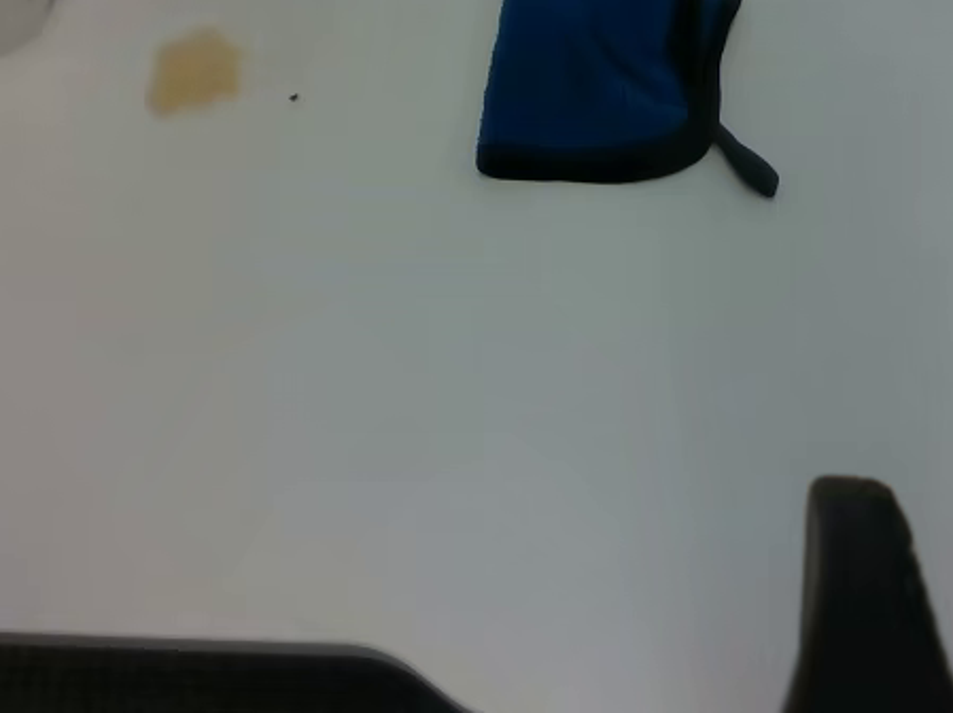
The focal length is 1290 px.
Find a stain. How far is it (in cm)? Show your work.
Location: (198, 66)
Opposite edges: (151, 84), (240, 54)
Span in pixels = sqrt((240 - 151)^2 + (84 - 54)^2) = 94 px
True span: about 4.2 cm
Distance = focal length * true span / span in pixels = 1290 * 4.2 / 94 = 57.6 cm
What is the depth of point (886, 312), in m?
0.519
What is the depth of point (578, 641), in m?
0.454
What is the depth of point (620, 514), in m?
0.478
